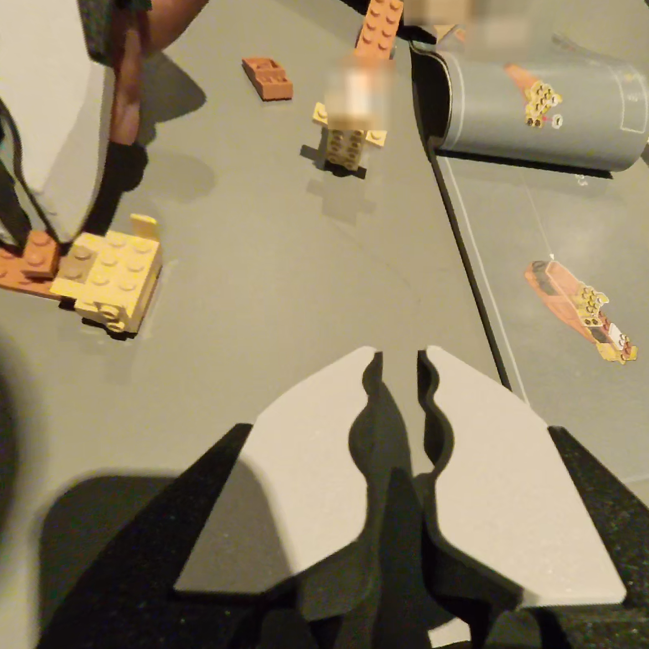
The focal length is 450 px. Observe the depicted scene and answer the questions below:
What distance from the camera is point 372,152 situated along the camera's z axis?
24.5 cm

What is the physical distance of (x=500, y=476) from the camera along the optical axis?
0.075 metres

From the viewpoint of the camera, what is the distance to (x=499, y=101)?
232 mm

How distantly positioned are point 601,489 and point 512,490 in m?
0.016

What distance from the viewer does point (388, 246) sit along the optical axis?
214 mm

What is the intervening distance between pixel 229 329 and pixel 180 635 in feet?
0.417

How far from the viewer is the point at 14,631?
12.2 cm

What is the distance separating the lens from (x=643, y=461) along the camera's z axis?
173 millimetres

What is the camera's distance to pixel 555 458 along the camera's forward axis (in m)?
0.077

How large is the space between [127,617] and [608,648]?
0.064 metres

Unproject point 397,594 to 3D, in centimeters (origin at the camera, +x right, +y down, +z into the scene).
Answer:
(2.5, 9.0, 13.5)

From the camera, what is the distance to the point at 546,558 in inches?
2.33

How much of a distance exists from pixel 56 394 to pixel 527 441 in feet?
0.470

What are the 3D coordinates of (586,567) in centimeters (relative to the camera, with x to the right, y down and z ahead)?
(3.9, 3.6, 5.7)

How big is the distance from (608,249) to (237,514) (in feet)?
0.833

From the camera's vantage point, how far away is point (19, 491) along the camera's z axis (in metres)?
0.140

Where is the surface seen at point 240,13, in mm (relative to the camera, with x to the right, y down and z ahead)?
(-39, -165, 279)
